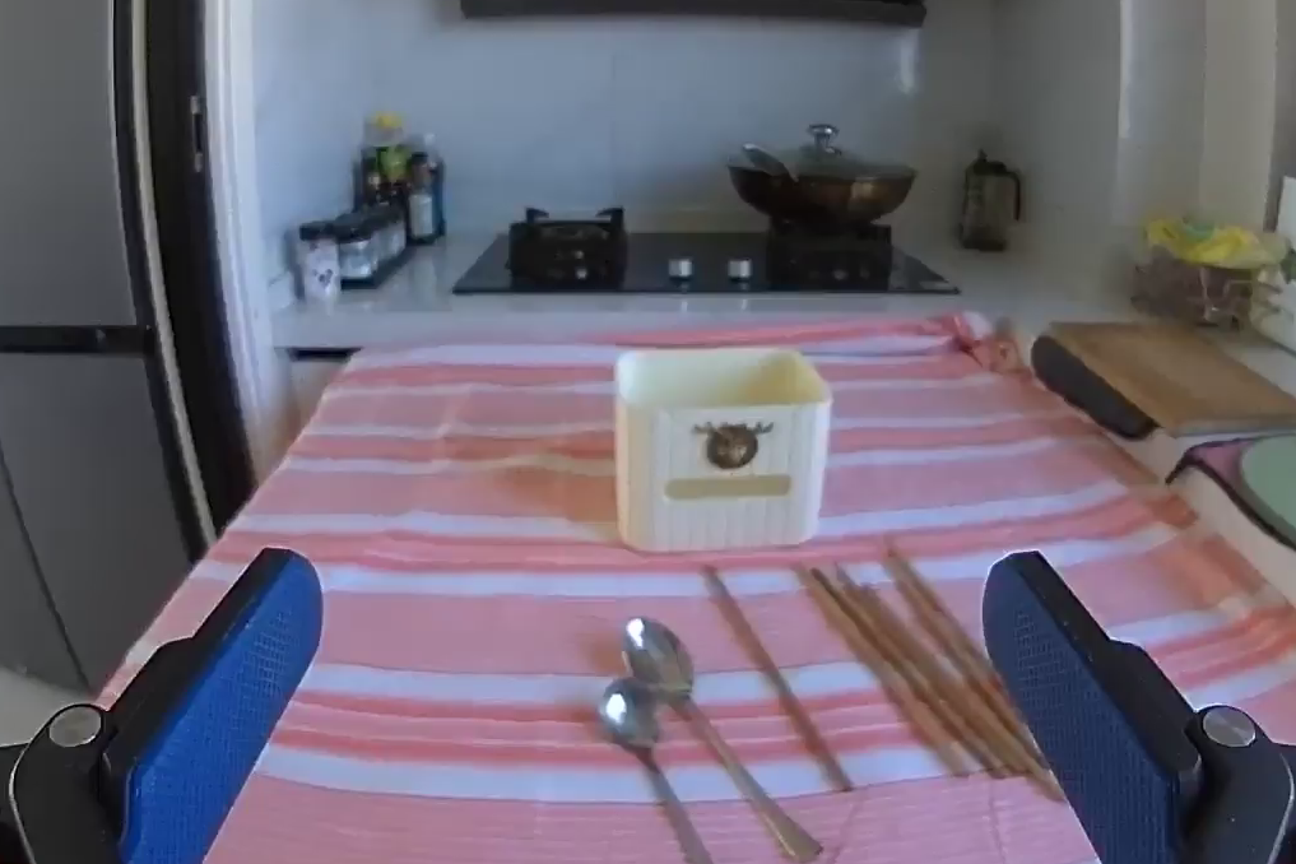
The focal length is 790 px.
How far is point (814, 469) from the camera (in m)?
0.585
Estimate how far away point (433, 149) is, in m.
1.470
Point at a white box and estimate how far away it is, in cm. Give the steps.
Pixel: (716, 430)
Opposite edges: (616, 450), (826, 450)
Size in pixels = 826 - 616 = 210 px
Physical size ≈ 15.8 cm
Distance = focal length × physical size / size in pixels = 790 × 15.8 / 210 = 59.4 cm
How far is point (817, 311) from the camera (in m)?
1.046
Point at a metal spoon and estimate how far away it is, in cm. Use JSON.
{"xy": [659, 659], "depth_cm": 45.5}
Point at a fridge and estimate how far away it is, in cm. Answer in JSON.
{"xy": [1, 240], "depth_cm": 91.2}
